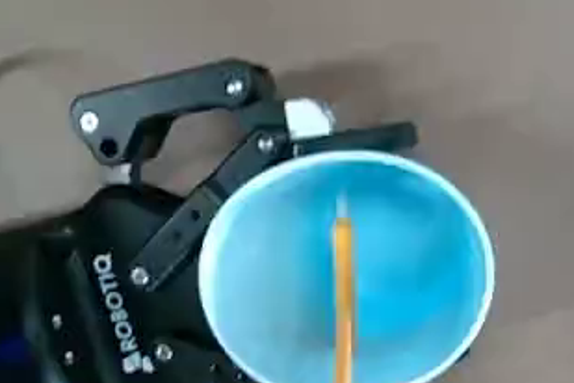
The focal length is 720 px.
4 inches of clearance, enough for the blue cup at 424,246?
Yes.
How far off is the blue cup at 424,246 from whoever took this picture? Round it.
8 inches.
